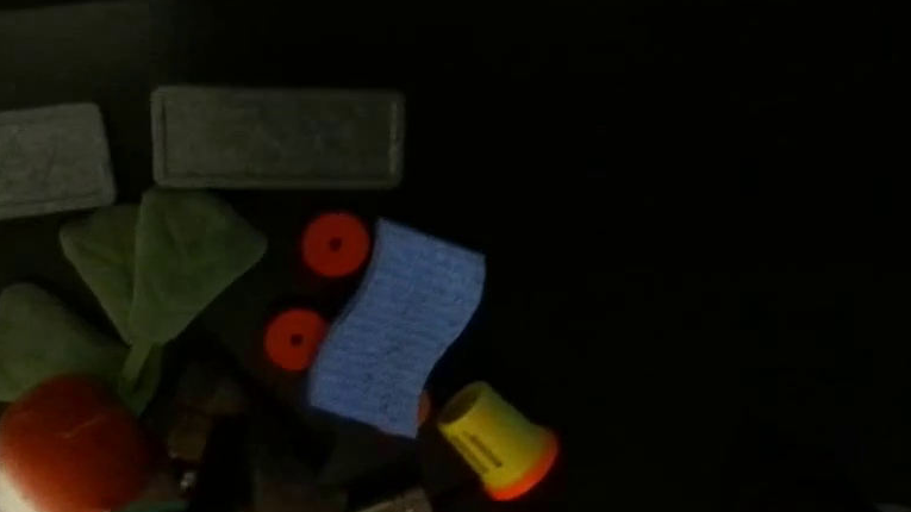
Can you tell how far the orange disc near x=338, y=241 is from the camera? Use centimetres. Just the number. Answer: 45.6
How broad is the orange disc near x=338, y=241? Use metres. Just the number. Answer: 0.035
